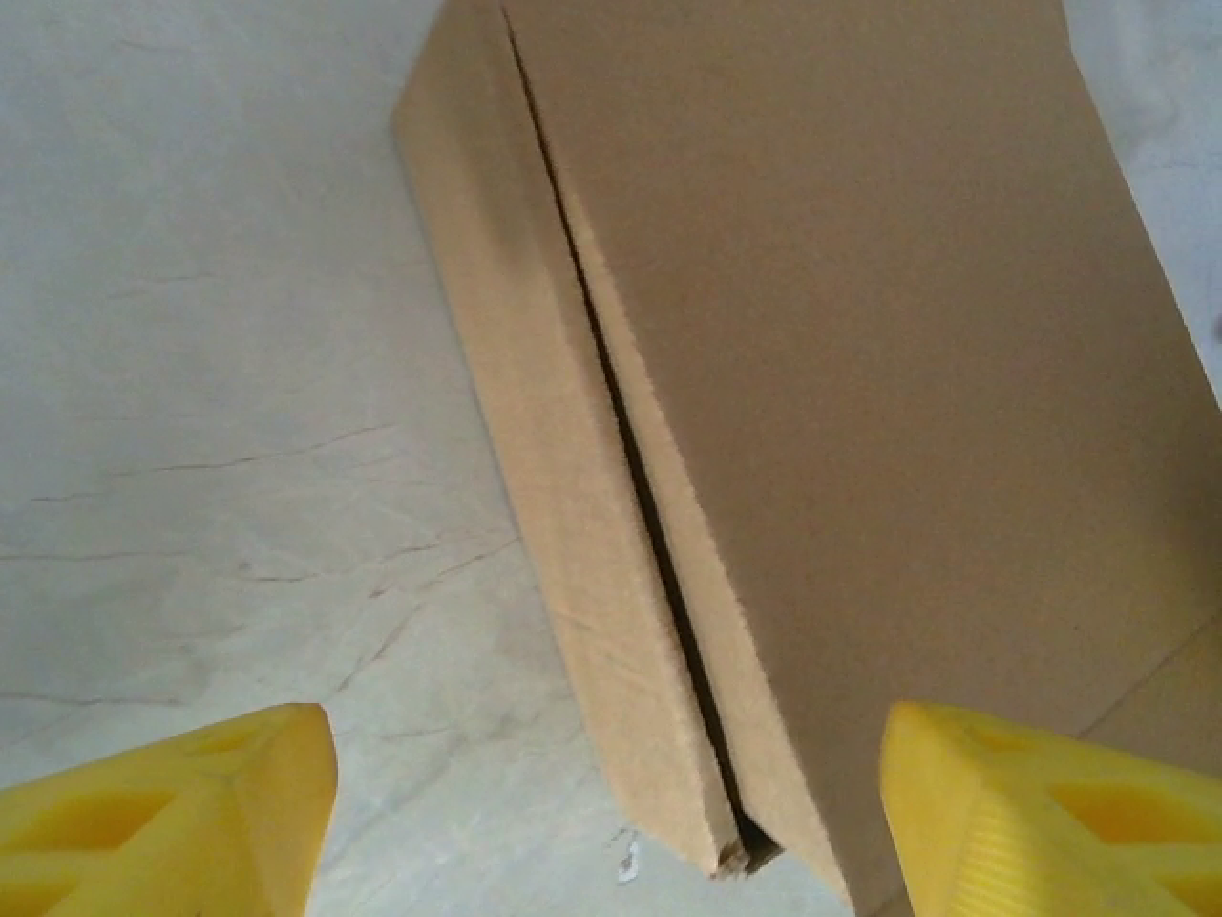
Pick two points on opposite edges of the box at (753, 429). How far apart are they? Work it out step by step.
Real size ≈ 15.6 cm
Edges: (516, 509), (1167, 292)
Size in pixels = √((1167 − 516)² + (509 − 292)²) = 686 px
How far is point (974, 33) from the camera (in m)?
0.16
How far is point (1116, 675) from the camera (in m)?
0.14
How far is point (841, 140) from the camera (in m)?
0.13
